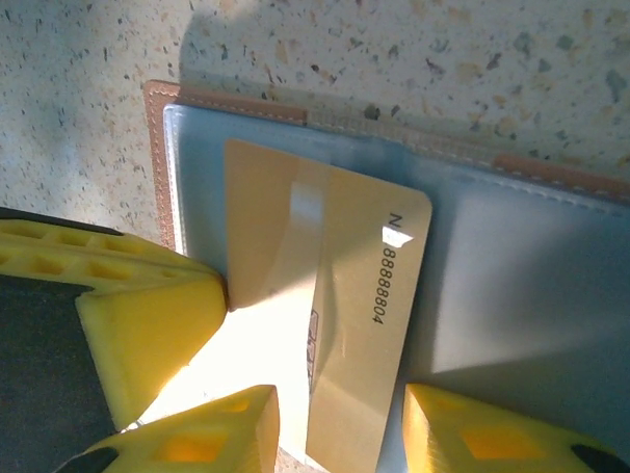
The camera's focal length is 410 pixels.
Q1. How much more forward travel do the fingers need to be level with the tan credit card at (x=364, y=261) (mm)?
A1. 11 mm

Q2. Tell me how to nudge the arm so it's aiming right at the tan credit card at (x=364, y=261). I need it in mm.
A2. 5 mm right / 31 mm up

